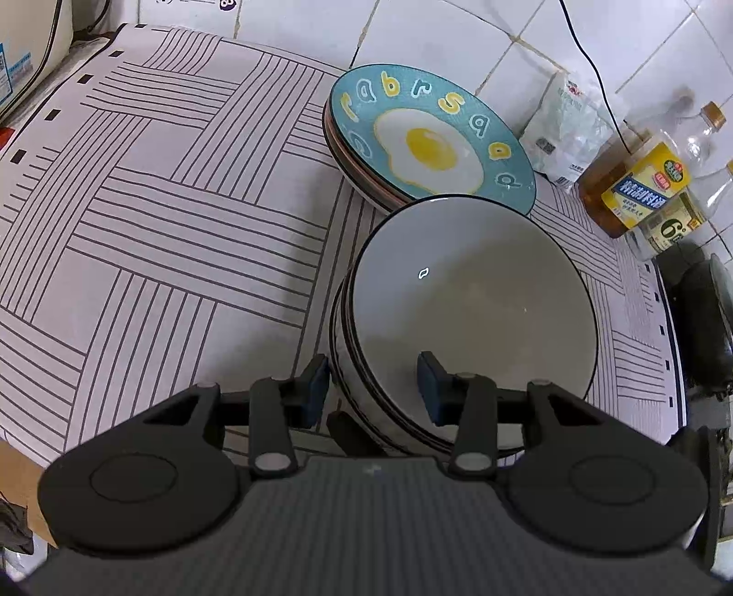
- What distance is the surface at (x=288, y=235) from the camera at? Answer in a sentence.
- The distance between the lens and the surface at (x=288, y=235) is 22.7 centimeters.
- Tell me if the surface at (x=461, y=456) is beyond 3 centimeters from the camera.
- yes
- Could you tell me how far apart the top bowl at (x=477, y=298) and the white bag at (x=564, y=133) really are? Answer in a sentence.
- The distance of the top bowl at (x=477, y=298) from the white bag at (x=564, y=133) is about 28.3 centimeters.
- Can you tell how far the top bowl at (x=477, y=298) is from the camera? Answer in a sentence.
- By my estimate, the top bowl at (x=477, y=298) is 17.1 centimeters from the camera.
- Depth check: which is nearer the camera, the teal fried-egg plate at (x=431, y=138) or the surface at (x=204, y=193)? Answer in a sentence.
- Of the surface at (x=204, y=193) and the teal fried-egg plate at (x=431, y=138), the one nearer the lens is the surface at (x=204, y=193).
